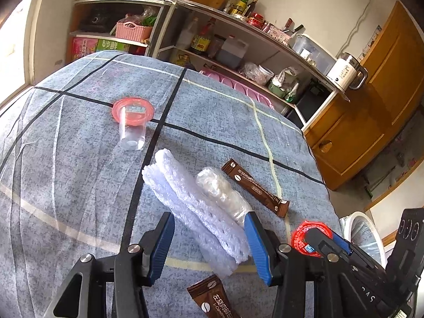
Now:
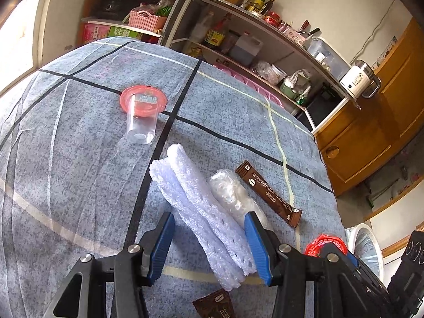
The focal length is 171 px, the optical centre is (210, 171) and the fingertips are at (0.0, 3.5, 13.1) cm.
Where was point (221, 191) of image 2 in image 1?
[207, 186]
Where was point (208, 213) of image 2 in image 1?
[196, 208]
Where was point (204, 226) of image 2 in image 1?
[194, 220]
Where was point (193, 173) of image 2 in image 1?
[180, 173]
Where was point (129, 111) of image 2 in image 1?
[121, 121]
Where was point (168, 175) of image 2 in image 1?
[159, 177]
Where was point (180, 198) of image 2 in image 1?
[171, 196]
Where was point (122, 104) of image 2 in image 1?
[114, 115]
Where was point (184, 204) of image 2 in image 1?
[174, 202]
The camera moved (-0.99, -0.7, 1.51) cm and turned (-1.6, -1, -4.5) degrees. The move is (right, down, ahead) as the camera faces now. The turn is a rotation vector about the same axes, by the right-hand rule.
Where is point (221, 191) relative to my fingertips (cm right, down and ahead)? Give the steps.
In image 1: (207, 186)
Lens distortion: small
With the camera's turn undone = (207, 186) rotated by (1.6, 1, 4.5) degrees = (209, 181)
Shift in x = 209 - 221 = -12 px
Pixels from centre = 209 - 210 = -1 px
Depth = (focal length · move right - pixels from centre · move ahead) / shift = (171 · (-0.99) - (-1) · 1.51) / (-12) = (-169.29 - (-1.51)) / (-12) = -167.78 / (-12) = 14.0 cm
Right of the camera = (x - centre x) · depth / focal length = (221 - 210) · 14.0 / 171 = 0.9 cm
Down from the camera = (y - centre y) · depth / focal length = (191 - 171) · 14.0 / 171 = 1.6 cm
Offset = (right, down, depth) - fingertips = (0.9, 1.6, 14.0) - (0.0, 3.5, 13.1) = (0.9, -1.9, 0.9) cm
Between the fingers? maybe
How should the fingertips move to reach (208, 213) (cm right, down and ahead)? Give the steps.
In image 1: (196, 208)
Lens distortion: small
With the camera's turn undone = (196, 208) rotated by (1.6, 1, 4.5) degrees = (196, 202)
Shift in x = 196 - 208 = -12 px
Pixels from centre = 196 - 210 = -14 px
Depth = (focal length · move right - pixels from centre · move ahead) / shift = (171 · (-0.99) - (-14) · 1.51) / (-12) = (-169.29 - (-21.14)) / (-12) = -148.15 / (-12) = 12.3 cm
Right of the camera = (x - centre x) · depth / focal length = (208 - 210) · 12.3 / 171 = -0.1 cm
Down from the camera = (y - centre y) · depth / focal length = (213 - 171) · 12.3 / 171 = 3.0 cm
Offset = (right, down, depth) - fingertips = (-0.1, 3.0, 12.3) - (0.0, 3.5, 13.1) = (-0.1, -0.5, -0.8) cm
Between the fingers? yes
